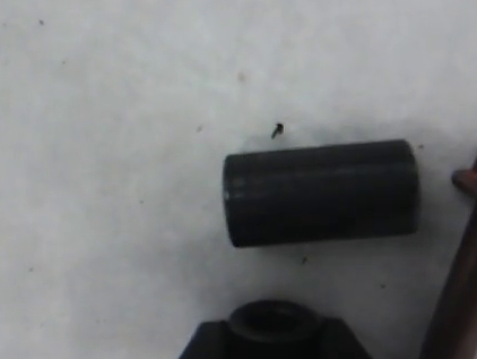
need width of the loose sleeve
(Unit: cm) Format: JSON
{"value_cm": 1.7}
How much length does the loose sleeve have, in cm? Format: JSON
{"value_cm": 3.5}
